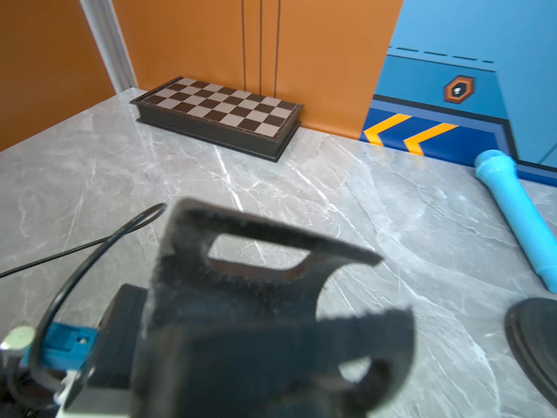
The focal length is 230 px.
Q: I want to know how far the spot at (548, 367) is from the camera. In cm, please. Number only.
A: 21.7
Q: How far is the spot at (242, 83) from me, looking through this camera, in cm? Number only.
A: 52.8
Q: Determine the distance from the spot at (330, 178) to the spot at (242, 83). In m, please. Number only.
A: 0.306
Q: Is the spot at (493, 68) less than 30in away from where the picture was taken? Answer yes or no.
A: yes
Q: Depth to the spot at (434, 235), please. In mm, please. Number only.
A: 333
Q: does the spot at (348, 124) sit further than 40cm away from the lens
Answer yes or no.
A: yes
